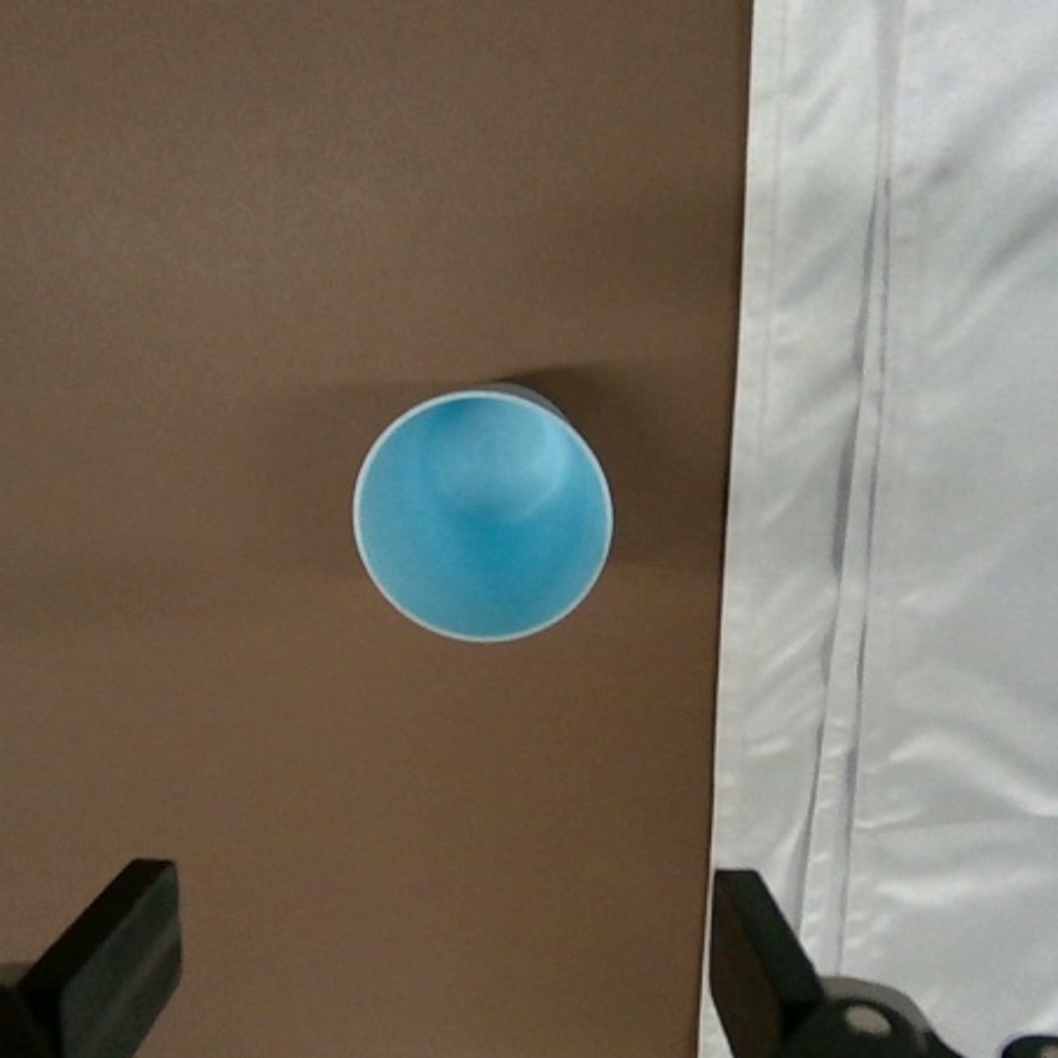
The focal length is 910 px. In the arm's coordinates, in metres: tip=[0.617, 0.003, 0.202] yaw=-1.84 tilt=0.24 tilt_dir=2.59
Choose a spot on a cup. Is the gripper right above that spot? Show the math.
Cup: at (481, 513)
Where the gripper would land: (496, 644)
Gap right in the image ≈ -0.011 m
Gap up in the image ≈ 0.021 m
Image right, in the arm's axes = (cos(yaw), sin(yaw)) = (cos(-1.84), sin(-1.84)) = (-0.266, -0.964)
Image up, in the arm's axes = (-sin(yaw), cos(yaw)) = (0.964, -0.266)
Move = gap right × image right + gap up × image up = -0.011 × (-0.266, -0.964) + 0.021 × (0.964, -0.266) = (0.023, 0.005) m
New position = tip + move = (0.617, 0.003) + (0.023, 0.005) = (0.640, 0.008) m
Length of the move = √(0.023² + 0.005²) = 0.024 m
Lined up (within 0.02 m)? 0.024 ≥ 0.02, so no
